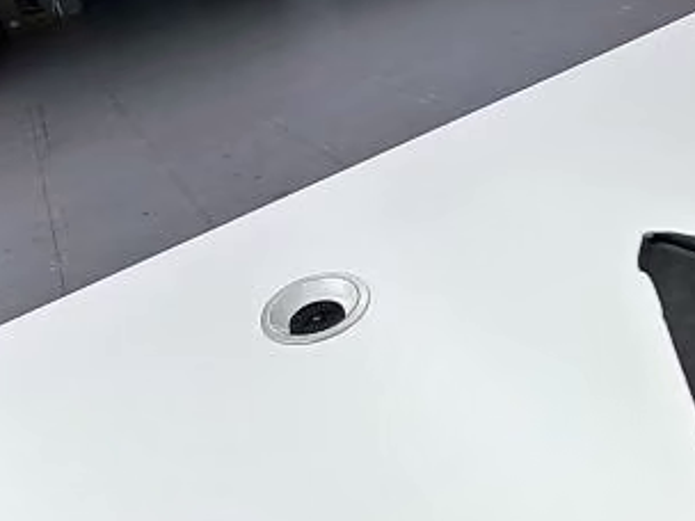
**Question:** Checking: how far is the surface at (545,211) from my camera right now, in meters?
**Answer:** 0.422 meters

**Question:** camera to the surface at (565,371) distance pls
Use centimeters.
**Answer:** 31.0 centimeters

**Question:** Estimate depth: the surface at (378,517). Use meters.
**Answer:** 0.270 meters

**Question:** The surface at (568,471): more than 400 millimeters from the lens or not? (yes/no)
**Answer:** No

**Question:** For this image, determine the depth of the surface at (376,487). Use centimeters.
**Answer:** 28.3 centimeters

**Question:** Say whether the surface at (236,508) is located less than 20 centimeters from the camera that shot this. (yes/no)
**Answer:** No

